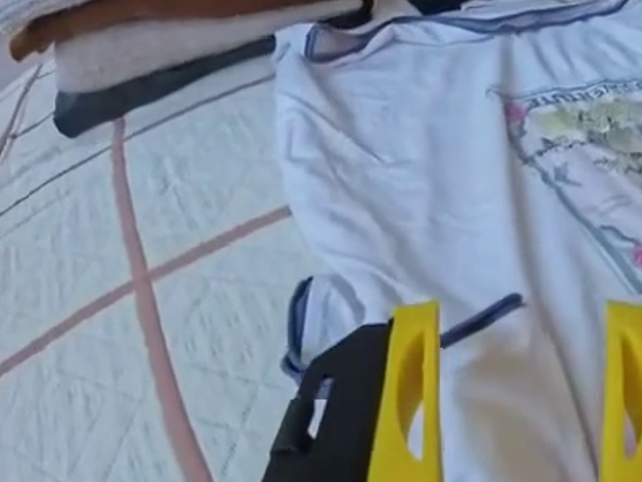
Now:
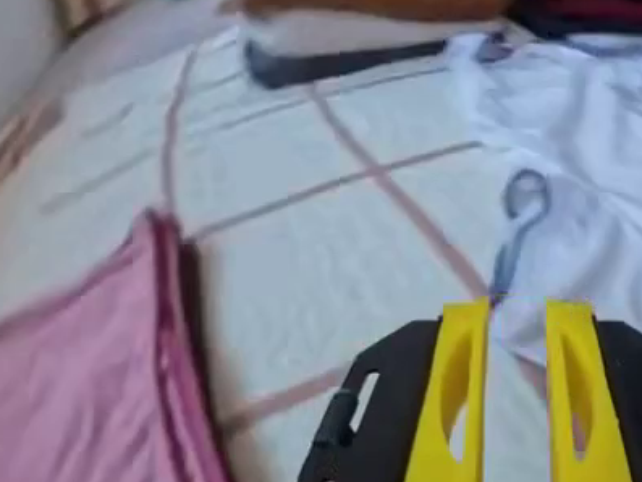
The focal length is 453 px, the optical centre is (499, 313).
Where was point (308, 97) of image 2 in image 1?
[110, 143]
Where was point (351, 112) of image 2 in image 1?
[146, 167]
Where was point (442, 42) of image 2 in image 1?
[271, 38]
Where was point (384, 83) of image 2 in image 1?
[193, 110]
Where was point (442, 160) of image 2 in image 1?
[218, 255]
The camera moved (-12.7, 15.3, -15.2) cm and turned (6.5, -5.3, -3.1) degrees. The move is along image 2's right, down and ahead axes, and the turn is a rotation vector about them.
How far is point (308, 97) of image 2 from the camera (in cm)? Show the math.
Same point in image 1: (110, 143)
Lens distortion: too large to triangulate
Estimated depth ≈ 61.3 cm
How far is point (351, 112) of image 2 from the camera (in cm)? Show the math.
Same point in image 1: (146, 167)
Lens distortion: too large to triangulate
Estimated depth ≈ 57.9 cm
